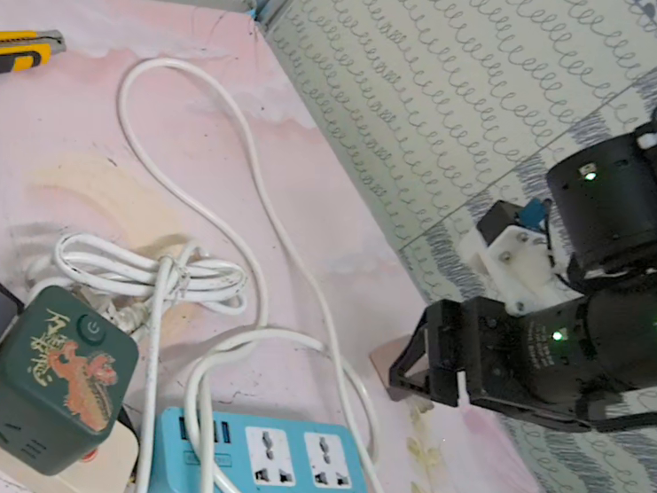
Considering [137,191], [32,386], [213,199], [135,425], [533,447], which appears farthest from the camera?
[533,447]

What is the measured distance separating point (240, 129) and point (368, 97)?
22.0cm

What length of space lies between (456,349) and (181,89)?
0.326 metres

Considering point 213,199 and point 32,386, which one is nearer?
point 32,386

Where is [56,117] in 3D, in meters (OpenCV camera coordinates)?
(-0.211, -0.097, 0.435)

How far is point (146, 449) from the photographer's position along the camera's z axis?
1.054 ft

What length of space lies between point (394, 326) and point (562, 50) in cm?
29.0

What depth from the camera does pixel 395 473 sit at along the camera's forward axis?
1.663 ft

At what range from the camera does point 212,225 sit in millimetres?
503

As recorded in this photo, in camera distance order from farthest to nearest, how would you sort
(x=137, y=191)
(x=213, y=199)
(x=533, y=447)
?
(x=533, y=447) > (x=213, y=199) > (x=137, y=191)

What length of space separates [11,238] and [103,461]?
15.4cm

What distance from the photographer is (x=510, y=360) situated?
0.457m

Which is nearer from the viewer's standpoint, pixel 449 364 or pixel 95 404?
pixel 95 404

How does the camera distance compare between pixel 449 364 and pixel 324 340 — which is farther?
pixel 324 340

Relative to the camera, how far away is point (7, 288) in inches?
13.08

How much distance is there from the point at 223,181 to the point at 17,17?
0.731ft

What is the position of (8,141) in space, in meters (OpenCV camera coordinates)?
(-0.228, -0.073, 0.389)

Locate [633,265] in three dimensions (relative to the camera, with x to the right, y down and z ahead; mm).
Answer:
(158, 12, 406)

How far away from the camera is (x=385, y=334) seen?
0.597m

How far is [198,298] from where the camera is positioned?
1.363ft

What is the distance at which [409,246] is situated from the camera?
77.5 cm

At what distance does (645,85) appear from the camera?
0.643 metres

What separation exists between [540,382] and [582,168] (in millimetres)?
128
